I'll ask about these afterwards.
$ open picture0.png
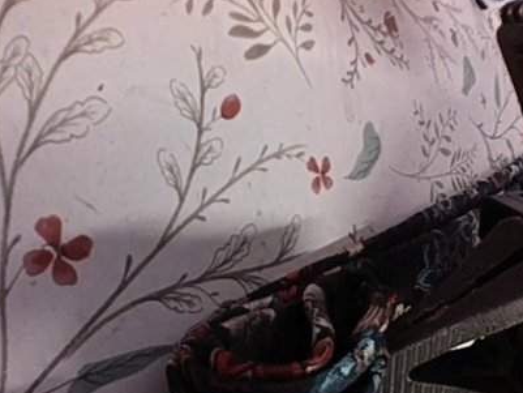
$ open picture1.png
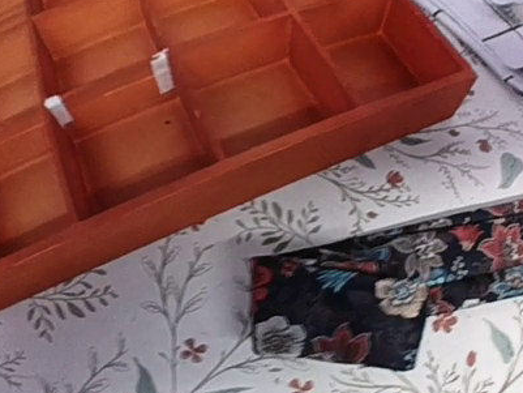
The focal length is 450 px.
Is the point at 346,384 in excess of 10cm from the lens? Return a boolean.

true

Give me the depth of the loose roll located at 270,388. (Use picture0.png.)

6.4cm

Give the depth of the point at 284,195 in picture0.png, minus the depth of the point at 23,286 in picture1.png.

-10.0cm

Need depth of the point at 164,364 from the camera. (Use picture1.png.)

23.0cm

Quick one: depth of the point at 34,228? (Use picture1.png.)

26.0cm

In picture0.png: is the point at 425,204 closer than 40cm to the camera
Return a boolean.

true

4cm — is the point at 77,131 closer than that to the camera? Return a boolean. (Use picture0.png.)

false

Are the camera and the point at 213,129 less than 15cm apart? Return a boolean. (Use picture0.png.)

true

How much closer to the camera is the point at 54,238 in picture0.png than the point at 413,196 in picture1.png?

18.9cm

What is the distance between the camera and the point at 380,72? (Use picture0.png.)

16.8cm

